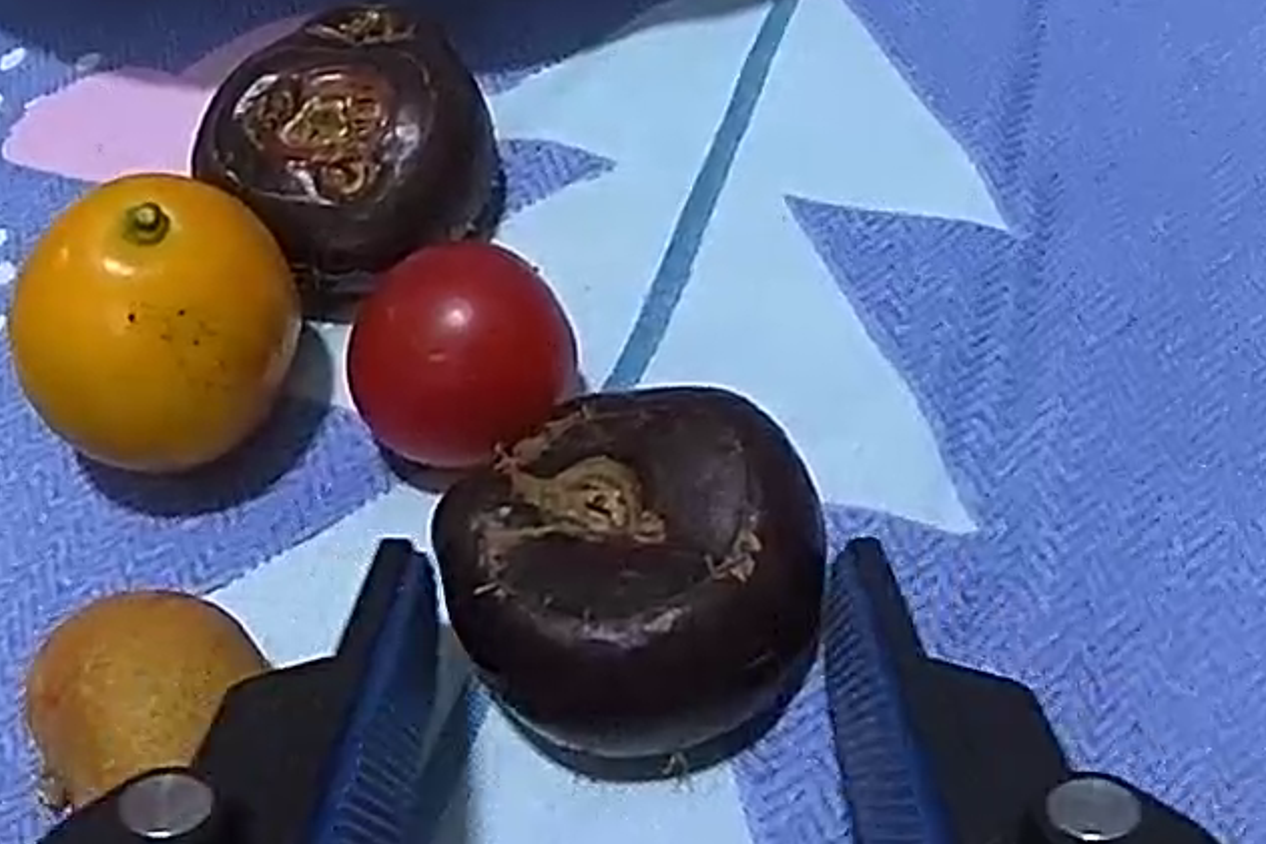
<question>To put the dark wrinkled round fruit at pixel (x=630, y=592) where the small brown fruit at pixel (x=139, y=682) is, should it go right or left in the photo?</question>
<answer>left</answer>
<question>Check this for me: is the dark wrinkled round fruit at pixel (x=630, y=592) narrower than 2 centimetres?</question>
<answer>No.</answer>
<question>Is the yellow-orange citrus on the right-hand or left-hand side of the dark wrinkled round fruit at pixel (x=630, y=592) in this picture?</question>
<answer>left</answer>
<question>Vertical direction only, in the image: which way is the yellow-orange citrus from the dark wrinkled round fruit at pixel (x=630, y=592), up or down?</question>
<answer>up</answer>
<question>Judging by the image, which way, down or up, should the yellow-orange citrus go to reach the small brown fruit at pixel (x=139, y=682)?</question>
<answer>down</answer>
